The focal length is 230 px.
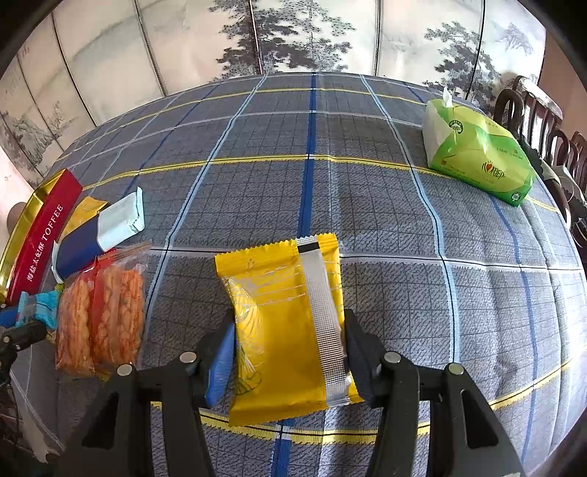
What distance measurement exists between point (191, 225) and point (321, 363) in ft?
0.459

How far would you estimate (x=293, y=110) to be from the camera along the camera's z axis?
0.261 metres

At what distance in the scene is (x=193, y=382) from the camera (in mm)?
65

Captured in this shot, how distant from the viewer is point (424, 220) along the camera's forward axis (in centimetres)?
15.3

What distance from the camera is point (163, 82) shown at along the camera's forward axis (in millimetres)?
696

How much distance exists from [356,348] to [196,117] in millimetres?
363

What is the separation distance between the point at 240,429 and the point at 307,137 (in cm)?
26.0

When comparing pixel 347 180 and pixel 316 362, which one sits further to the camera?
pixel 347 180

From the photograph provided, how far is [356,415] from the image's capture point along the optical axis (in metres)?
0.094

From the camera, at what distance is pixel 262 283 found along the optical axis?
11.7 cm

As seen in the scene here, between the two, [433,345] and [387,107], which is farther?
[387,107]

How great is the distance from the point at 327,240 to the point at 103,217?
0.672 feet

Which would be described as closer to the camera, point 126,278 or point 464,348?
point 464,348

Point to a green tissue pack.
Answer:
[477,153]

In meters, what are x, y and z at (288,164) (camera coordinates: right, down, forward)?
(-0.001, -0.082, 0.197)

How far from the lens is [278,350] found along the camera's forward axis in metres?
0.101

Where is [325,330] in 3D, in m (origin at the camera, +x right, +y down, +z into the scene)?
(0.017, 0.037, 0.102)

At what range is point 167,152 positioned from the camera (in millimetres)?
238

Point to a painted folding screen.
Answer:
[294,37]

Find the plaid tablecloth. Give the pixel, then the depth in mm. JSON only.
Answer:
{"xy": [312, 165], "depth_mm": 193}
